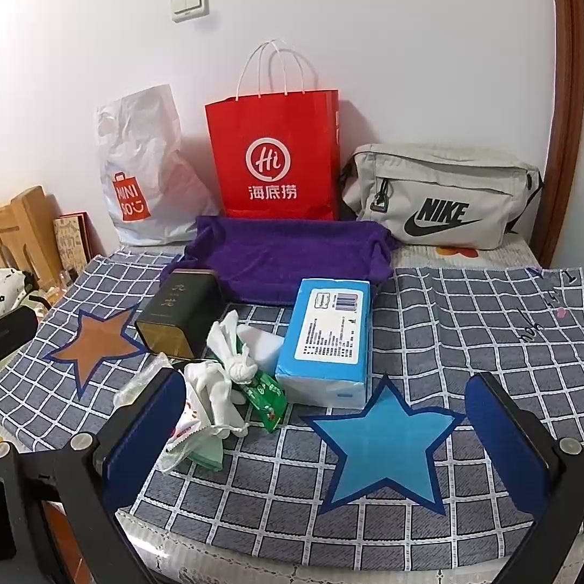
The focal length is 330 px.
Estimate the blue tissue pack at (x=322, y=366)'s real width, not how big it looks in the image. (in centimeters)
Approx. 9.1 cm.
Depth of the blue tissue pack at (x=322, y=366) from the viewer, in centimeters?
Approx. 32.2 cm.
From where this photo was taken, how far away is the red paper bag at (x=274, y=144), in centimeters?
Approx. 56.0 cm.
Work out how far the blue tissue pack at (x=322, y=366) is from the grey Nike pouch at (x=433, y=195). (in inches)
Approx. 15.0 in.
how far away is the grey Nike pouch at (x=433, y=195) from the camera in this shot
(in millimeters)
Approx. 555 mm.
